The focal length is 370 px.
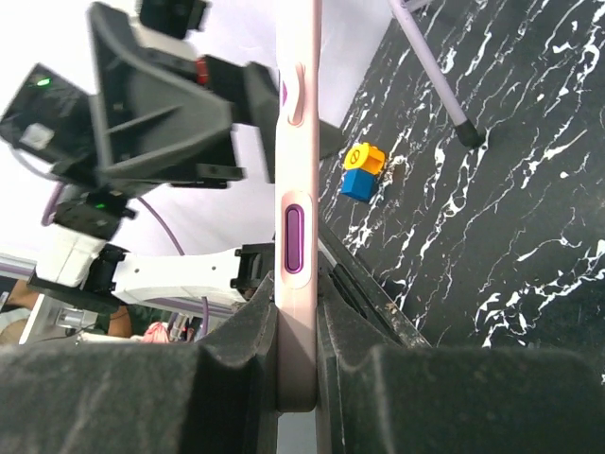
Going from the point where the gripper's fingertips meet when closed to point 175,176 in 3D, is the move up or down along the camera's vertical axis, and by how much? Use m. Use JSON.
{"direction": "up", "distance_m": 0.054}

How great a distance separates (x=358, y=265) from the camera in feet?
1.74

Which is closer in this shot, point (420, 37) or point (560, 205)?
point (560, 205)

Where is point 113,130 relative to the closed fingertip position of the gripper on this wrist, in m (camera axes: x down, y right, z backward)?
(-0.074, -0.102, -0.053)

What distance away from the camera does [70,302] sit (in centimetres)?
52.0

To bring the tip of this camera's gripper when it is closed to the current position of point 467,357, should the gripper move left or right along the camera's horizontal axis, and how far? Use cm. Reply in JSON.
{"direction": "right", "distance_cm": 1.7}

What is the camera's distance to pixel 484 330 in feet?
1.06

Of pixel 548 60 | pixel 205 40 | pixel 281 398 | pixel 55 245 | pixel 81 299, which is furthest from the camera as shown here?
pixel 205 40

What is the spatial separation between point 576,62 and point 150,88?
355 mm

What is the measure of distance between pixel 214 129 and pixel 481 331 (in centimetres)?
28.7

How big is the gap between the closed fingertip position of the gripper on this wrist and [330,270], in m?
0.44

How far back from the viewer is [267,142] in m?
0.29

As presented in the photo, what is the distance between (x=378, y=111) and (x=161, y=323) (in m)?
1.22

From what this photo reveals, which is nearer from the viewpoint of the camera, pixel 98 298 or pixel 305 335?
pixel 305 335

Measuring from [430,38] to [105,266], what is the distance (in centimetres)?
58.4

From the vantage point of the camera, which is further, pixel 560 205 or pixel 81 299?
pixel 81 299

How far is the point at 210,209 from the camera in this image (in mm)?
783

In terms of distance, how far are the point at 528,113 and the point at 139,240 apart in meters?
0.71

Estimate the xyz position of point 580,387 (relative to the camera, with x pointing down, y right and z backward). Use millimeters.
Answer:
(14, 24, -32)

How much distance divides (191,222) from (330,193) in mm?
307

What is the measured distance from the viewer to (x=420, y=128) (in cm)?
49.8

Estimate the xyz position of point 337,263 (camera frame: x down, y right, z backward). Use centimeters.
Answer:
(5.1, 5.4, -58.8)

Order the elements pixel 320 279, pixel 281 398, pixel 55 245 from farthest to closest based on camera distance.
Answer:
1. pixel 55 245
2. pixel 320 279
3. pixel 281 398

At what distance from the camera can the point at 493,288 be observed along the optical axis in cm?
32.9

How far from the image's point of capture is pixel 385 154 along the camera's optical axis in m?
0.55

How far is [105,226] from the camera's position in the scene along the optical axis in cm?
35.8

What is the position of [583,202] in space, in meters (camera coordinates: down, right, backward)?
(-0.022, 0.217, -0.283)
